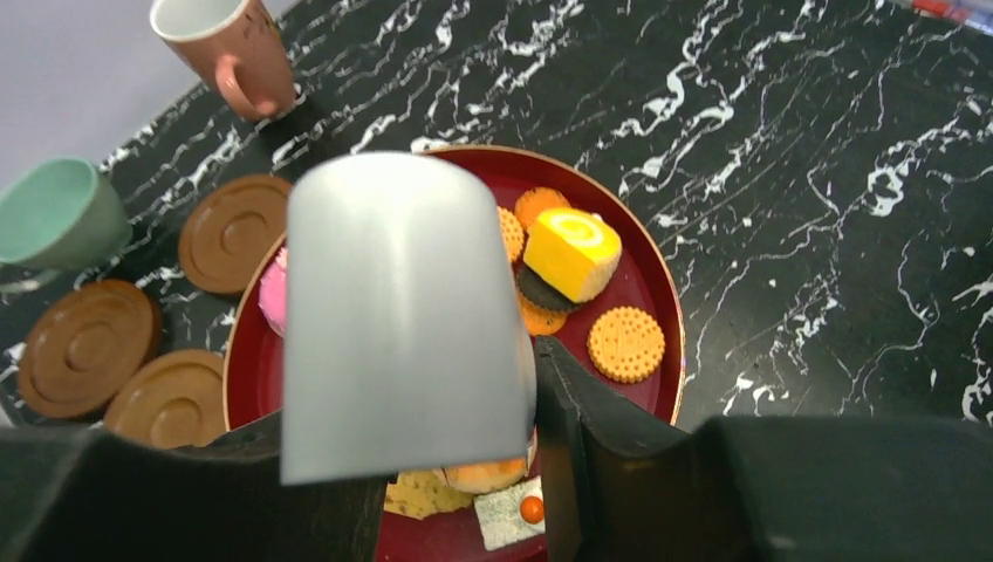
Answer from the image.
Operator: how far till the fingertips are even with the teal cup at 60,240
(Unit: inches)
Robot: 7.3 in
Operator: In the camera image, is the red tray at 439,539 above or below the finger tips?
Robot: below
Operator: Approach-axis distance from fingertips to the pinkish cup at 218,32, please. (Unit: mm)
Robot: 302 mm
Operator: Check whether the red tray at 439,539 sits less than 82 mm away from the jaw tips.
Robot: nope
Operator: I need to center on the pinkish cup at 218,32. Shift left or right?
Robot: left
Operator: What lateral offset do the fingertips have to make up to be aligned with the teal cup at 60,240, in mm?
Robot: left: 311 mm
